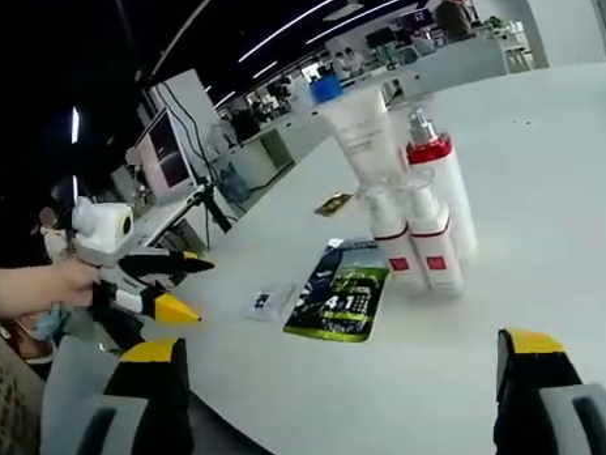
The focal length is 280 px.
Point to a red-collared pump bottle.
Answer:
(442, 185)

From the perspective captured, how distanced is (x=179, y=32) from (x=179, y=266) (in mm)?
3652

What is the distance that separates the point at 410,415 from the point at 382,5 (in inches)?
219.08

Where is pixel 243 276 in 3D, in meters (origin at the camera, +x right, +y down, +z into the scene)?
(-0.104, 0.085, 0.466)

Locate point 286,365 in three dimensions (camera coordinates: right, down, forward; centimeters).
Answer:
(-2.0, 14.1, 25.8)

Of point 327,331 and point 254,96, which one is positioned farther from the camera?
point 254,96

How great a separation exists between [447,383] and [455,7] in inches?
168.59

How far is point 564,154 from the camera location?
0.249 metres

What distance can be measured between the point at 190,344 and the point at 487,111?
773mm

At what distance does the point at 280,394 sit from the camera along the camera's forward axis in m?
0.230

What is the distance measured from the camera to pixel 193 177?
2.172ft

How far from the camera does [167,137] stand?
0.652 m

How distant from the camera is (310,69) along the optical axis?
15.306 feet

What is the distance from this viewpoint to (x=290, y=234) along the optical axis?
1.642 ft

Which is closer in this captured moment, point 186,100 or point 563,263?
point 563,263

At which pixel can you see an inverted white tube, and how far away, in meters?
[359,139], 0.225 meters

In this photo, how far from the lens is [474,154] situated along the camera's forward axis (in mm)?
385

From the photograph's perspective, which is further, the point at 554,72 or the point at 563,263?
the point at 554,72

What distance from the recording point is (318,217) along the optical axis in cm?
50.0
